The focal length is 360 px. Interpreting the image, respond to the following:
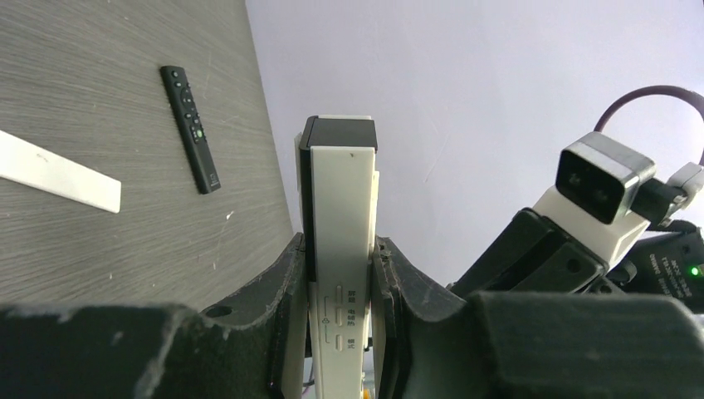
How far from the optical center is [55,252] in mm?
238

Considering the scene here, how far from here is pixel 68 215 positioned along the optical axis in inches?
9.98

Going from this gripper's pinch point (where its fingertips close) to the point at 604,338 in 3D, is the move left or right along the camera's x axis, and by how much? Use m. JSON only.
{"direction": "right", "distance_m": 0.026}

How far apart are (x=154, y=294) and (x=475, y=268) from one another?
28.0 cm

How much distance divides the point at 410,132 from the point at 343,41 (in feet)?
0.82

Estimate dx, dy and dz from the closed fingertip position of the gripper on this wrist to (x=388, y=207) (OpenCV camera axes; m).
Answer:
(0.086, -0.002, 0.652)

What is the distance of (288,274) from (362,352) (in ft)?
0.23

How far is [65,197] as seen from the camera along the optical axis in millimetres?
253

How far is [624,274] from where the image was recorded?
25.0 centimetres

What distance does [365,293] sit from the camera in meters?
0.13

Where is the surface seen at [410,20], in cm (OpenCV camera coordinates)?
(12.7, -38.9, 77.2)

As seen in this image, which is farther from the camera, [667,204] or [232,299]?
[667,204]

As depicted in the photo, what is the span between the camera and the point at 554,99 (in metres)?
0.76

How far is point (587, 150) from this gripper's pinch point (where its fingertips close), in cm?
15.7

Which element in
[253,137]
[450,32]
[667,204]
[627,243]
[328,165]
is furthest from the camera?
[450,32]

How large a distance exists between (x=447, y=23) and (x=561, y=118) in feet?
1.04

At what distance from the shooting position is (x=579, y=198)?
0.22 metres

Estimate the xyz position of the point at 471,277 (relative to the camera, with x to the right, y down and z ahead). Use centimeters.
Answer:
(7.5, 4.8, 22.4)

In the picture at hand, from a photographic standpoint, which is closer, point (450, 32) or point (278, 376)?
point (278, 376)

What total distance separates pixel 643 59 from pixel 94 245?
980mm

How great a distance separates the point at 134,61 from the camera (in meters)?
0.36

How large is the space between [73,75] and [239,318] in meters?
0.32

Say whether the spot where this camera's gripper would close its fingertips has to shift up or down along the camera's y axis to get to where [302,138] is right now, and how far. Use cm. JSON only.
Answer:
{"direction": "up", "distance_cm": 3.7}

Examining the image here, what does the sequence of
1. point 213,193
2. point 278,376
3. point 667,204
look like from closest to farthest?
point 278,376 < point 667,204 < point 213,193

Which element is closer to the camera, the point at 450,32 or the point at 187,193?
the point at 187,193

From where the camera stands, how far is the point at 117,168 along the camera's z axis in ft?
1.02

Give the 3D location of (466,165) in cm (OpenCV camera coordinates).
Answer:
(25.1, -7.7, 78.2)
